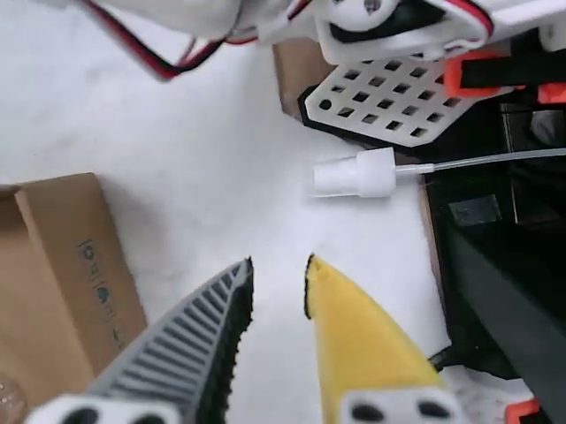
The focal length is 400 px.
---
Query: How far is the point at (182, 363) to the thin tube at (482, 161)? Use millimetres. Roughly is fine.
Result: Approx. 162 mm
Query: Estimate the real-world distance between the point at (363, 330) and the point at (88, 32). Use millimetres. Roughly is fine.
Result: Approx. 209 mm
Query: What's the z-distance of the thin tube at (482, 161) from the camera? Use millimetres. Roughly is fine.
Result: Approx. 187 mm
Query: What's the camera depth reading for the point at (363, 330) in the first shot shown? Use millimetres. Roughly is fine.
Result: Approx. 103 mm
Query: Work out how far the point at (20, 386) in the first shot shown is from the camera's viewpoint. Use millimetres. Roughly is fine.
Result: Approx. 251 mm
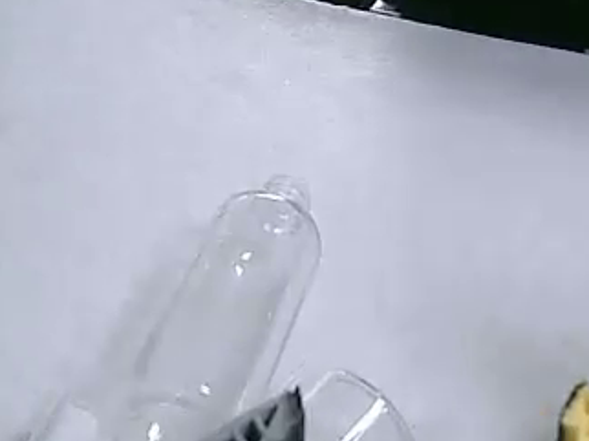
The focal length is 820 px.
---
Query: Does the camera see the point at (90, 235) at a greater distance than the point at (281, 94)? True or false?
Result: False
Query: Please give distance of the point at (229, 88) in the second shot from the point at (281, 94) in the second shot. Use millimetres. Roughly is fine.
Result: Approx. 25 mm
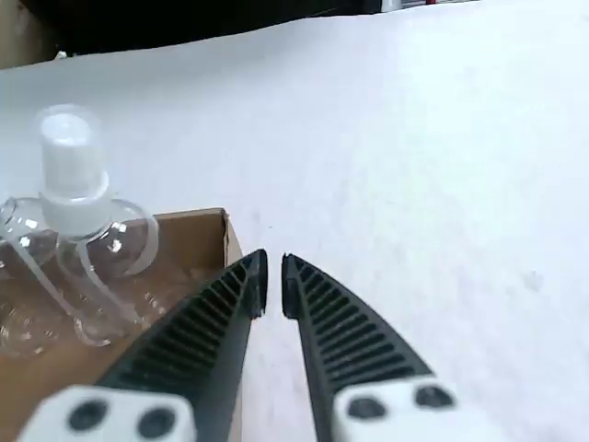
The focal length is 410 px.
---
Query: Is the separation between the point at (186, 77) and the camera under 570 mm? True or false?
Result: True
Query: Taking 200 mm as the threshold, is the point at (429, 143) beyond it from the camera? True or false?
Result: True
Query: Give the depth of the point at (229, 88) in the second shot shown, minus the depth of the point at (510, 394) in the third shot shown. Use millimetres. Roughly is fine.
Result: 199 mm
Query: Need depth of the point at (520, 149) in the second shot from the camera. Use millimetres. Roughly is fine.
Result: Approx. 386 mm
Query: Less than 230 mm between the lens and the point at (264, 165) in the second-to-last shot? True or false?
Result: False
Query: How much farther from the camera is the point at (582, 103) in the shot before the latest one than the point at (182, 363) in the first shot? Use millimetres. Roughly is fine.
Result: 331 mm
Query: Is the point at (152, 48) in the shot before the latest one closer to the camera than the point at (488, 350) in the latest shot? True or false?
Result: False
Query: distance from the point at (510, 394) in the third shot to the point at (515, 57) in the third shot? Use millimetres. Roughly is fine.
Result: Approx. 316 mm
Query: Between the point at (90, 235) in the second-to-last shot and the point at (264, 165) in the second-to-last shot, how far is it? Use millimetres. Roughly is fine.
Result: Approx. 81 mm
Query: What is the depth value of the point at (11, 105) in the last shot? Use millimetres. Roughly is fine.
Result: Approx. 448 mm
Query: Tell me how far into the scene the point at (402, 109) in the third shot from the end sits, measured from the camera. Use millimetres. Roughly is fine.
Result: Approx. 182 mm
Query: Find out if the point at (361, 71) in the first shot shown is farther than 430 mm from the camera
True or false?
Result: False
